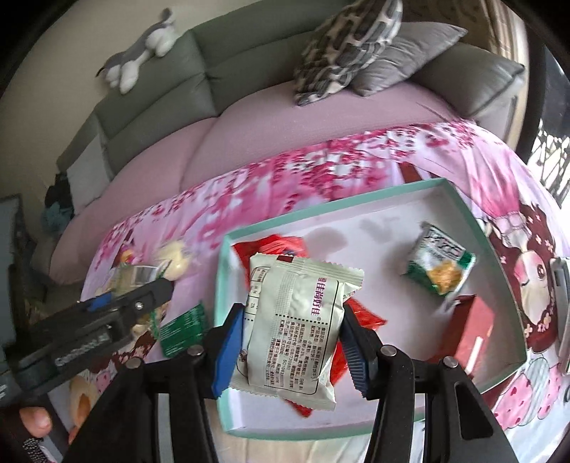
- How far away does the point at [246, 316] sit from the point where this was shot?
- 10.8 centimeters
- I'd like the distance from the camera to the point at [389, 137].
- 32.1 centimeters
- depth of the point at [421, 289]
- 18.6 centimeters
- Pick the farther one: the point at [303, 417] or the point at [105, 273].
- the point at [105, 273]
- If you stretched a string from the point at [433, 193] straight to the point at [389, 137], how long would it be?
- 16.0 centimeters
